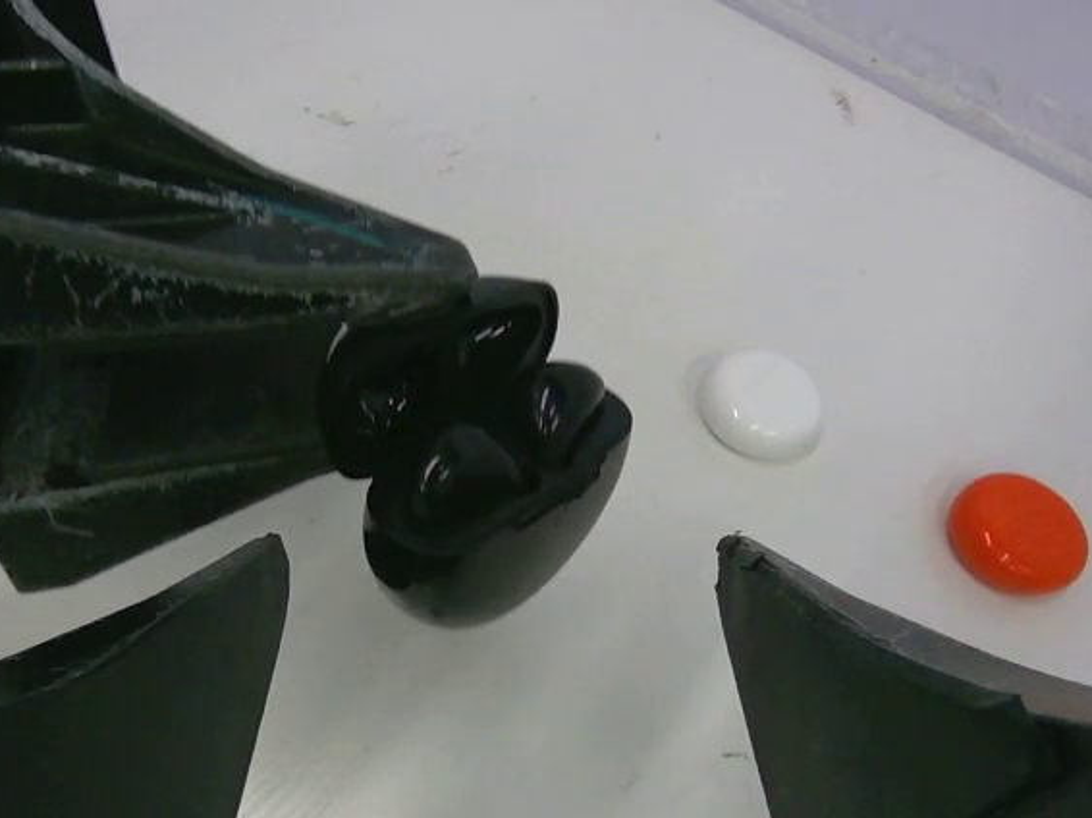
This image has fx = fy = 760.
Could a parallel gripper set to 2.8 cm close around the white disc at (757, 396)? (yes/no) no
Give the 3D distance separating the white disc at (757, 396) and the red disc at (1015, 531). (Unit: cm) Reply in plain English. Somewhere around 10.7 cm.
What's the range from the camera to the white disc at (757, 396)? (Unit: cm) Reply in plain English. 30.1 cm or so.
